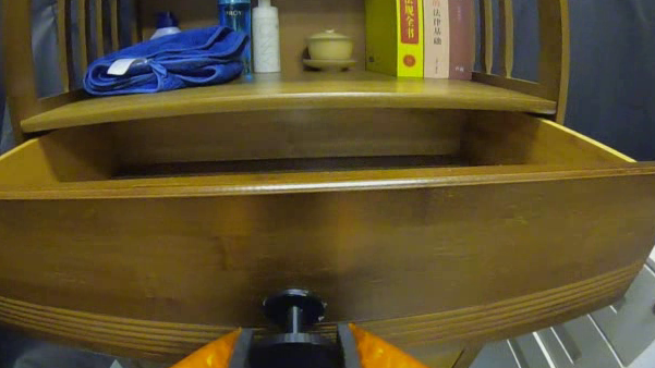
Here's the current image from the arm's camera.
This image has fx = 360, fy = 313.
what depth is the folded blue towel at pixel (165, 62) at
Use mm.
355 millimeters
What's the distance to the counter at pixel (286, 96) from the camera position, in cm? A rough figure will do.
30 centimeters
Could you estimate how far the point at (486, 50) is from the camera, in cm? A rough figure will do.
45 centimeters
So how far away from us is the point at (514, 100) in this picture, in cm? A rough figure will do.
32 centimeters
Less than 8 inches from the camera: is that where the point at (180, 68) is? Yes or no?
No
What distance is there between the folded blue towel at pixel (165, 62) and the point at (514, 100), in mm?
383 millimeters
